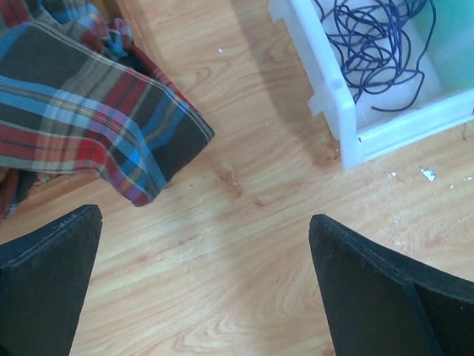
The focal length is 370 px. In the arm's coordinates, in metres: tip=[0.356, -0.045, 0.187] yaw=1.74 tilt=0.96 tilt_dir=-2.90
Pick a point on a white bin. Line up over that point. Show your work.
White bin: at (466, 60)
Going straight down, the gripper lands at: (228, 212)
Error right in the image ≈ 0.177 m
Error up in the image ≈ 0.116 m
Image right, in the arm's axes = (cos(yaw), sin(yaw)) = (cos(1.74), sin(1.74)) = (-0.168, 0.986)
Image up, in the arm's axes = (-sin(yaw), cos(yaw)) = (-0.986, -0.168)
Move = error right × image right + error up × image up = 0.177 × (-0.168, 0.986) + 0.116 × (-0.986, -0.168) = (-0.144, 0.155) m
New position = tip + move = (0.356, -0.045) + (-0.144, 0.155) = (0.212, 0.110) m
Length of the move = √((-0.144)² + 0.155²) = 0.212 m
Lined up already (within 0.02 m)? 0.212 ≥ 0.02, so no
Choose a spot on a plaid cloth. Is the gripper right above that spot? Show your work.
Plaid cloth: at (3, 90)
Going straight down, the gripper lands at: (228, 212)
Error right in the image ≈ -0.114 m
Error up in the image ≈ 0.066 m
Image right, in the arm's axes = (cos(yaw), sin(yaw)) = (cos(1.74), sin(1.74)) = (-0.168, 0.986)
Image up, in the arm's axes = (-sin(yaw), cos(yaw)) = (-0.986, -0.168)
Move = error right × image right + error up × image up = -0.114 × (-0.168, 0.986) + 0.066 × (-0.986, -0.168) = (-0.046, -0.123) m
New position = tip + move = (0.356, -0.045) + (-0.046, -0.123) = (0.310, -0.168) m
Length of the move = √((-0.046)² + (-0.123)²) = 0.131 m
Lined up (within 0.02 m)? 0.131 ≥ 0.02, so no
